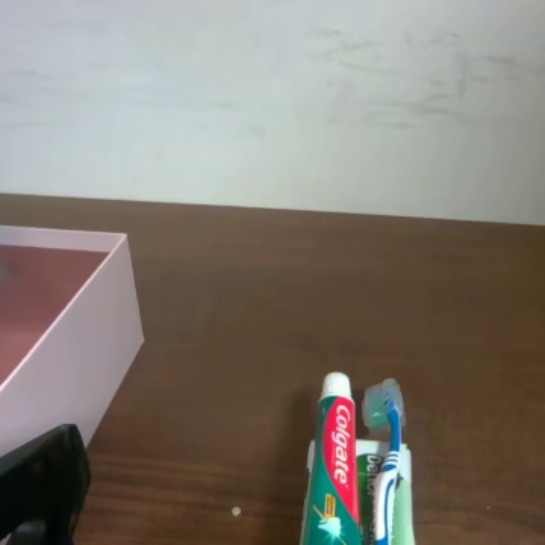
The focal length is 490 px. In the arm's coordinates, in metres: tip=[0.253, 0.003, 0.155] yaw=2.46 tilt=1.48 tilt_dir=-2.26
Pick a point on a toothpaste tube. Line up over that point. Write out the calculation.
Toothpaste tube: pixel (332, 512)
Spot straight below the gripper: below the image
Error right in the image ≈ 0.010 m
Error up in the image ≈ 0.070 m
Image right, in the arm's axes = (cos(yaw), sin(yaw)) = (cos(2.46), sin(2.46)) = (-0.777, 0.630)
Image up, in the arm's axes = (-sin(yaw), cos(yaw)) = (-0.630, -0.777)
Move = error right × image right + error up × image up = 0.010 × (-0.777, 0.630) + 0.070 × (-0.630, -0.777) = (-0.052, -0.048) m
New position = tip + move = (0.253, 0.003) + (-0.052, -0.048) = (0.201, -0.045) m
Length of the move = √((-0.052)² + (-0.048)²) = 0.071 m
Lined up before the move (within 0.02 m)? 0.071 ≥ 0.02, so no
